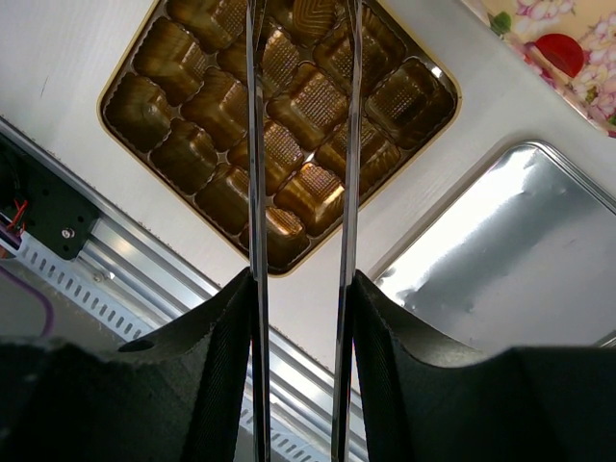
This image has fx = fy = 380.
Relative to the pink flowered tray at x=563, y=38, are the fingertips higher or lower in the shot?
lower
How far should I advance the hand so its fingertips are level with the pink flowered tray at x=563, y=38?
~157 millimeters
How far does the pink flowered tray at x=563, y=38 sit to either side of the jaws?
right: 159 millimeters
